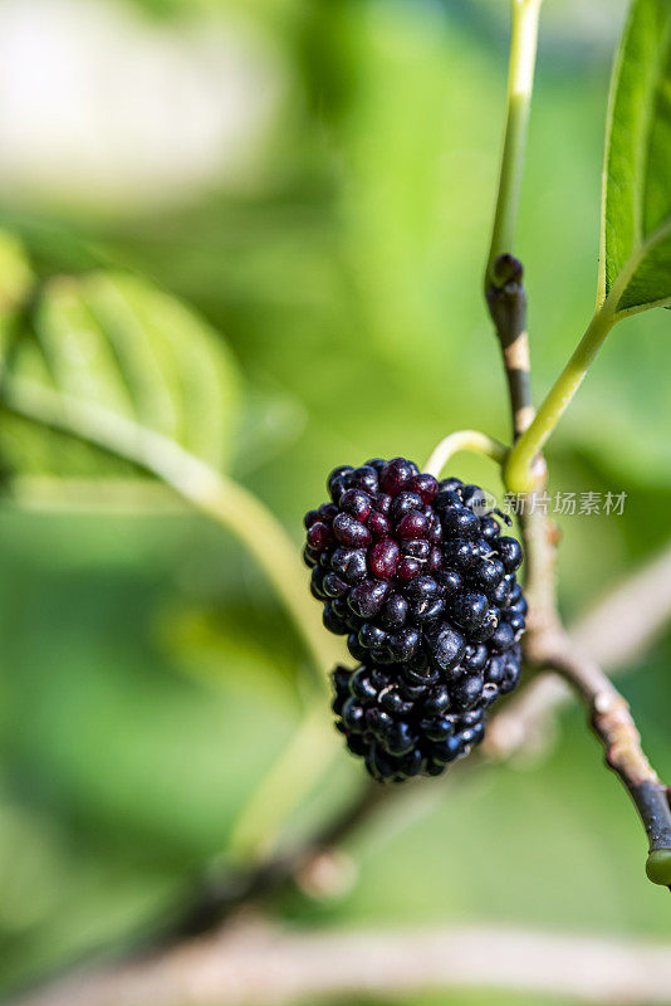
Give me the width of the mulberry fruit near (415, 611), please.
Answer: About 1.5 centimeters.
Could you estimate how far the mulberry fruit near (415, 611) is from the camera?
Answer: About 10.8 centimeters.
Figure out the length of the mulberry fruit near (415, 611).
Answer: About 2.4 centimeters.
